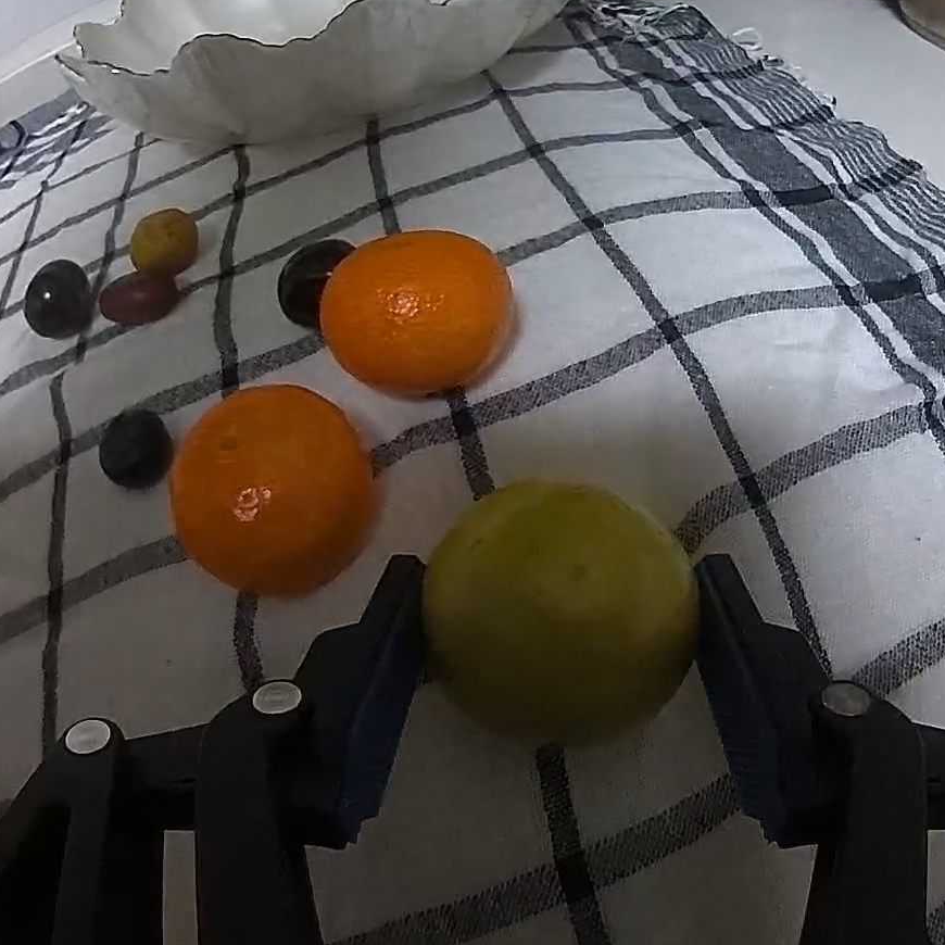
Which way along the image's horizontal axis does the dark round fruit near (305, 273) need to go to meet the yellow-green round fruit near (558, 601)? Pick left or right.
A. left B. right
B.
Would a 20mm gap between the fingers be too small for the yellow-green round fruit near (558, 601)?
A. Yes B. No
A.
To get to the dark round fruit near (305, 273), does the yellow-green round fruit near (558, 601) need to travel up or down in the frame?
A. down B. up
B.
From where the camera sits, is the yellow-green round fruit near (558, 601) closer or farther than the dark round fruit near (305, 273)?
A. closer B. farther
A.
